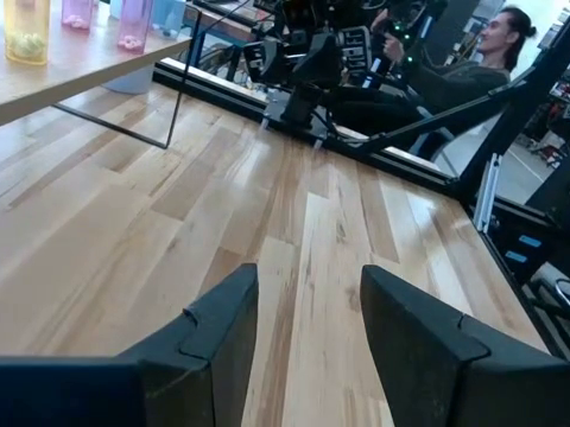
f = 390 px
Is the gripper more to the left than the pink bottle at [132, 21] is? Nope.
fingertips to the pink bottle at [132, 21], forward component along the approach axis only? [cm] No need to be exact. Approx. 25 cm.
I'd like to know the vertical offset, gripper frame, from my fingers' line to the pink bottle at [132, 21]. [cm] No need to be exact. Up by 10 cm.
